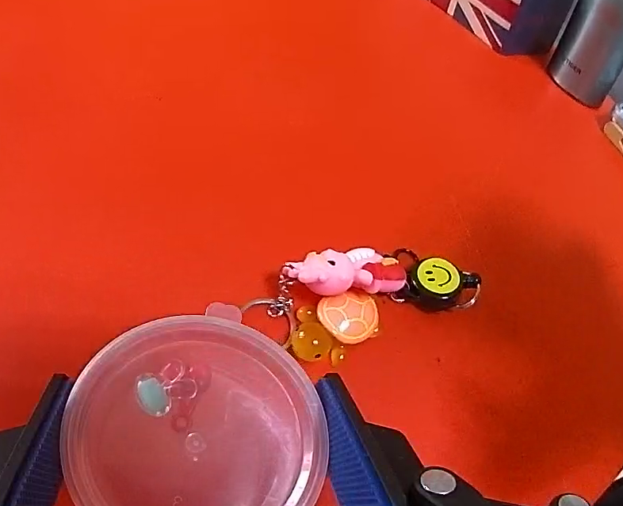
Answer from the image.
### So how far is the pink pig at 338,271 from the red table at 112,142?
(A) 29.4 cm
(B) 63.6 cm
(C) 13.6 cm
C

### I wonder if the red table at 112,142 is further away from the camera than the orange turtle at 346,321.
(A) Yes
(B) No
A

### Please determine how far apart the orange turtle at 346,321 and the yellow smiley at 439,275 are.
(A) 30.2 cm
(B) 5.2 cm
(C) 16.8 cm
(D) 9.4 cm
B

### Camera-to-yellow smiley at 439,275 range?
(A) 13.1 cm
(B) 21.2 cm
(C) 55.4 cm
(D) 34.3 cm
B

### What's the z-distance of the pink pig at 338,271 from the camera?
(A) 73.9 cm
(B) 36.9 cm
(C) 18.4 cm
C

